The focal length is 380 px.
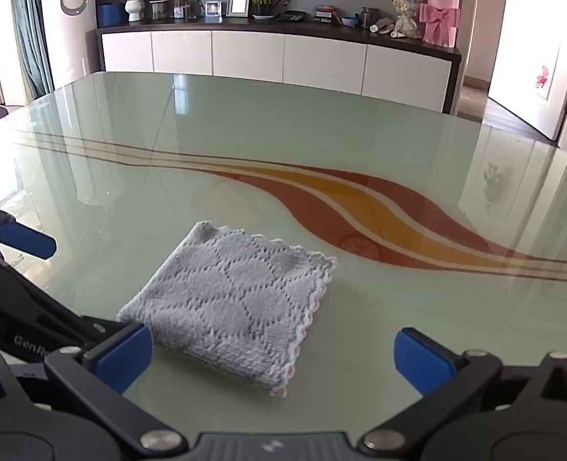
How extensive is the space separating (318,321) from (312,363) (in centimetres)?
3.4

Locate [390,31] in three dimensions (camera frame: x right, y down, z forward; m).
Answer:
(0.521, -0.955, 1.603)

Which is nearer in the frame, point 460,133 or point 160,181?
point 160,181

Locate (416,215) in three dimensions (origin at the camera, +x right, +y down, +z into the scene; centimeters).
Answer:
(12.8, -1.5, 35.3)

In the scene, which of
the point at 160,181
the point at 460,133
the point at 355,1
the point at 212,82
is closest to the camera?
the point at 160,181

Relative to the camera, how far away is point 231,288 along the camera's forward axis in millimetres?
246

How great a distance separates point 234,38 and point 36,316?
179.9cm

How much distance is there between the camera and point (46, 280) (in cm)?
26.0

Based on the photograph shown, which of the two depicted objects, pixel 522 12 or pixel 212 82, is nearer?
pixel 212 82

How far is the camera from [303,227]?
12.94 inches

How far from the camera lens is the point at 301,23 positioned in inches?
65.45

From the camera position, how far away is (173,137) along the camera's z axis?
0.47 m

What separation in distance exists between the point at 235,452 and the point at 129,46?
224.2 cm

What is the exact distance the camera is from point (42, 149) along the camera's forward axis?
448 millimetres

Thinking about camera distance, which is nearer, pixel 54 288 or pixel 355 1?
pixel 54 288

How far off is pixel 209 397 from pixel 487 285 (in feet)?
0.76

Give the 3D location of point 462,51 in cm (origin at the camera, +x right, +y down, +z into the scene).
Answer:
(84.4, -84.1, 150.7)

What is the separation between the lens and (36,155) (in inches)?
16.96

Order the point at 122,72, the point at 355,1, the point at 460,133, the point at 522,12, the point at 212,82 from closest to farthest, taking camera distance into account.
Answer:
the point at 460,133
the point at 212,82
the point at 122,72
the point at 355,1
the point at 522,12

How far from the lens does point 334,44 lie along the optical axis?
60.66 inches

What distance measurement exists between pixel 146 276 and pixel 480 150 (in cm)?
47.0

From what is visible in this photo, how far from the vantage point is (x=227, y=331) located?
215 millimetres

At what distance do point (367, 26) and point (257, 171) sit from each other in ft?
5.31
